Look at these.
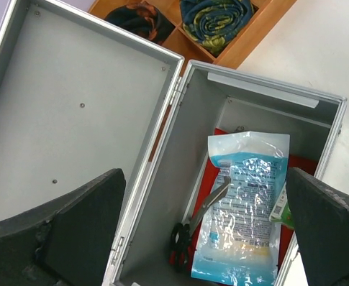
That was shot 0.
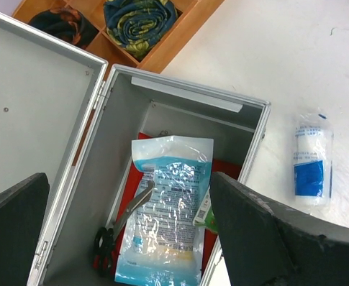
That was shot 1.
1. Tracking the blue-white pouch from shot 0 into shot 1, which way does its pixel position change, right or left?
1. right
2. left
2
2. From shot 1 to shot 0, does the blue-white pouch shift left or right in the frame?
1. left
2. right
2
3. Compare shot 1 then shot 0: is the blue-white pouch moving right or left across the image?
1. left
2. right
2
